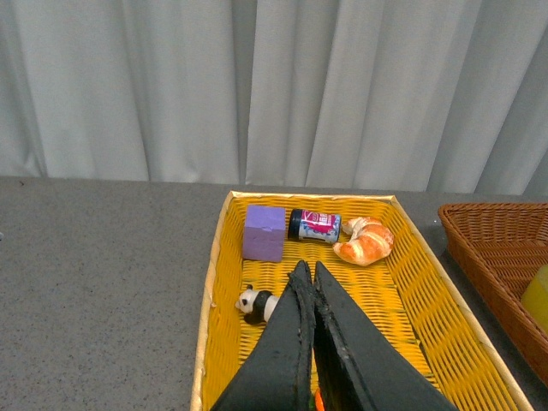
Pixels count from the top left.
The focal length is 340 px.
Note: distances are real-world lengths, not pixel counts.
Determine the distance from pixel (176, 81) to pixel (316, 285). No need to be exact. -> Somewhere around 60 centimeters.
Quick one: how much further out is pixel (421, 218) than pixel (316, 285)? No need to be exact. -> The gap is 56 centimeters.
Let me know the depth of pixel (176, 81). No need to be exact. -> Estimated at 60 centimeters.
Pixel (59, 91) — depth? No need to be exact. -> Maybe 60 centimeters.
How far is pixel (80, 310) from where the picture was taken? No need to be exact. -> Maybe 42 centimeters.
